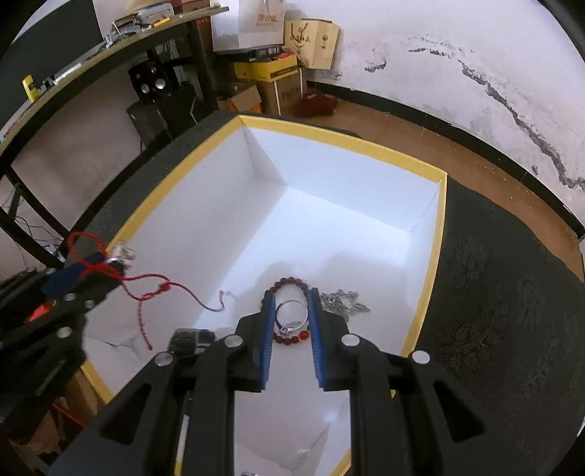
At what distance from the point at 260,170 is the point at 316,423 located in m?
0.309

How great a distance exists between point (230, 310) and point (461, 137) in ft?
5.083

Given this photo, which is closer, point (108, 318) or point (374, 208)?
point (108, 318)

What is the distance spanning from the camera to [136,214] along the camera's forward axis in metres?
0.176

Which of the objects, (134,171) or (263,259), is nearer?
(263,259)

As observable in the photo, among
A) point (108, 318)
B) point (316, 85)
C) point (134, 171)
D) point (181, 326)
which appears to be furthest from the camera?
point (316, 85)

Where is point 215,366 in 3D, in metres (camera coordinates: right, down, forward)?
(-0.025, 0.042, 0.064)

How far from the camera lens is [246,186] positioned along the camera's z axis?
31.0cm

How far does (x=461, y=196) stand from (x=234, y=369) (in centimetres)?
39.1

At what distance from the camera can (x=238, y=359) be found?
2.86 inches

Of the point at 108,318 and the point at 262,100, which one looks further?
the point at 262,100

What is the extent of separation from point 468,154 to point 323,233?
138.9 centimetres

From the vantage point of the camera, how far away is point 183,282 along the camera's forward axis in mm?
247

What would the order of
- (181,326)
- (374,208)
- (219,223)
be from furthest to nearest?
(219,223) > (374,208) > (181,326)

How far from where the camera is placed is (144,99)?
739 mm

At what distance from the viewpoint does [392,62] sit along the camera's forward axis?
962 mm

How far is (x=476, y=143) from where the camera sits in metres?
0.992

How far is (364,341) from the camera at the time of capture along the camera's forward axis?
7.7 cm

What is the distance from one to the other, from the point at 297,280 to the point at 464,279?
21.3 cm

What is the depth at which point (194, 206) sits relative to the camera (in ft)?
0.784

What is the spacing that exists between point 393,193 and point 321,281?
0.121m

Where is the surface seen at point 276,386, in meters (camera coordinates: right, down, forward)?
(-0.015, 0.141, 0.185)

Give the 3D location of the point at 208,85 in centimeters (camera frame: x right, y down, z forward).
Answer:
(-32.7, -59.8, 71.1)
